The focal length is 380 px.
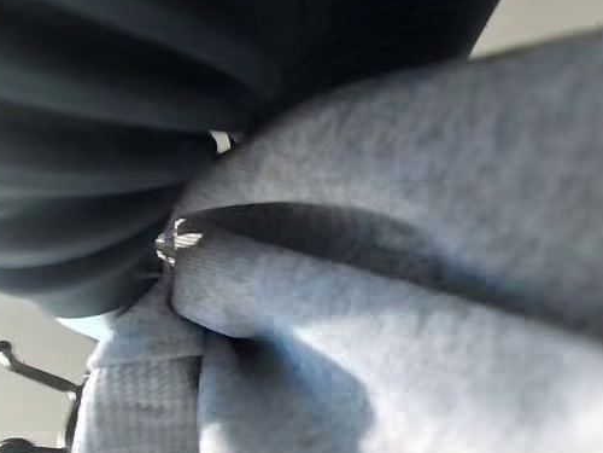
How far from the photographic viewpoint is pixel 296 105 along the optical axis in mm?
73

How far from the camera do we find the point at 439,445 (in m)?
0.057

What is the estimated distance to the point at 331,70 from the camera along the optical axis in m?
0.072

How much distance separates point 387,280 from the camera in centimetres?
6.5

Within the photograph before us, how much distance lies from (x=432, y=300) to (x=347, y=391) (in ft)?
0.080

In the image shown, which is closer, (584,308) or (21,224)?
(584,308)

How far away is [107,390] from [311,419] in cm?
4.4

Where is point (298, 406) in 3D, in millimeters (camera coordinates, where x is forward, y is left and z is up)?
(73, 1, -36)

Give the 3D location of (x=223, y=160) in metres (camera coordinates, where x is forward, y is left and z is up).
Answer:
(0.079, 0.016, 0.013)

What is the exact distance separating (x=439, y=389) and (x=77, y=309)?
7.5 cm

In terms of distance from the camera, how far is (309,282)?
7.3 centimetres

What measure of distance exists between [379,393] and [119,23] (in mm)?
66

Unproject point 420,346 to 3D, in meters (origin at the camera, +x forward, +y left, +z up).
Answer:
(0.060, -0.019, -0.019)

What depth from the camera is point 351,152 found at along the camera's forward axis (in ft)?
0.213

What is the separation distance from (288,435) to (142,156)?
5.7 cm

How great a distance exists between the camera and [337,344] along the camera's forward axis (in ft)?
0.228

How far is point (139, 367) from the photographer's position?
0.084 m

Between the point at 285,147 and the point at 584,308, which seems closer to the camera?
the point at 584,308

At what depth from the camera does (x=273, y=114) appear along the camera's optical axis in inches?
2.97

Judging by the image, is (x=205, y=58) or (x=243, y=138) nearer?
(x=205, y=58)

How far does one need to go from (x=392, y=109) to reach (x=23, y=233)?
0.220 ft
